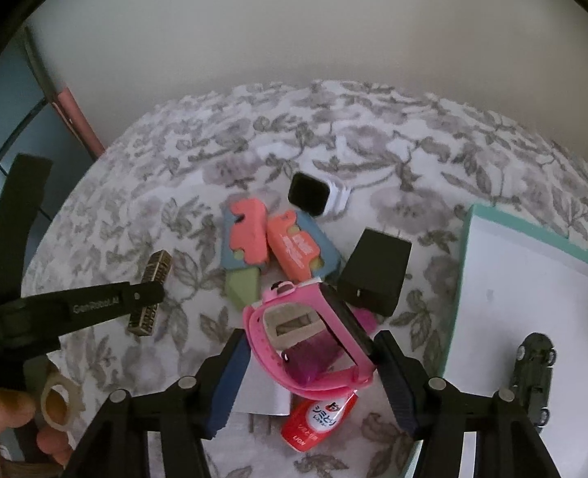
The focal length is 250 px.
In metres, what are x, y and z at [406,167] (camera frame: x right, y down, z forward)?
(0.115, -0.077, 0.234)

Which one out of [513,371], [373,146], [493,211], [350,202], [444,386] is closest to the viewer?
[444,386]

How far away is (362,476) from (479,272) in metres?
0.18

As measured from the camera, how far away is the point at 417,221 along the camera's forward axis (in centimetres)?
20.2

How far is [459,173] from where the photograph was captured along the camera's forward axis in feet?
0.72

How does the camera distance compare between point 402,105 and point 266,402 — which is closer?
point 266,402

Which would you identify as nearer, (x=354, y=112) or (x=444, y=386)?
(x=444, y=386)

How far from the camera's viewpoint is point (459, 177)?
0.22 metres

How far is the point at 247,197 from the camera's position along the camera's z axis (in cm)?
26.5

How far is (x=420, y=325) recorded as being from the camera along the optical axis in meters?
0.15

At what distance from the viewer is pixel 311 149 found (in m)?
0.28

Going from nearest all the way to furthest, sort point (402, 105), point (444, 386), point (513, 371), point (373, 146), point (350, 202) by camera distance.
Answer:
point (444, 386) → point (513, 371) → point (350, 202) → point (373, 146) → point (402, 105)

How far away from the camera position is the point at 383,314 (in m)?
0.16

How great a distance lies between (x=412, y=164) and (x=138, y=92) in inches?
36.42

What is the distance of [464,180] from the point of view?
214 millimetres

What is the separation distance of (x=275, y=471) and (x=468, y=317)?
0.18 meters

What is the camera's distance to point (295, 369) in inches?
3.97

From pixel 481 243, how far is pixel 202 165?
343 millimetres

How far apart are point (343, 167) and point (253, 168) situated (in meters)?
0.10

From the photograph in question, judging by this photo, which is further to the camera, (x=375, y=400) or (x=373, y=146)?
(x=373, y=146)

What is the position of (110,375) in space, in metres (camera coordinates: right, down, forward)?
(-0.196, 0.133, 0.181)

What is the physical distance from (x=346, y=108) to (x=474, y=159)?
196 mm

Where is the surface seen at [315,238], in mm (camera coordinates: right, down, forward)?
(17, 0, 194)
